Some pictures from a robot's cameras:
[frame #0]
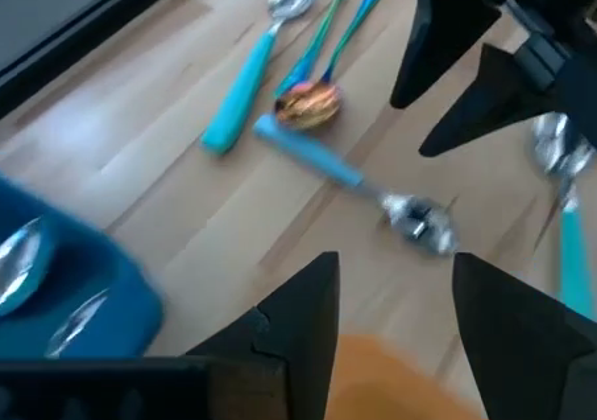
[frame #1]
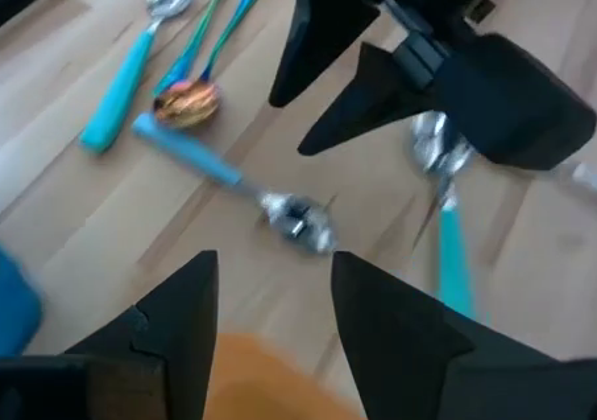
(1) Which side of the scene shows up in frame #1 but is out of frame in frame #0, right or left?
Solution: right
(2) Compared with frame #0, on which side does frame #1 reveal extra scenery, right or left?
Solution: right
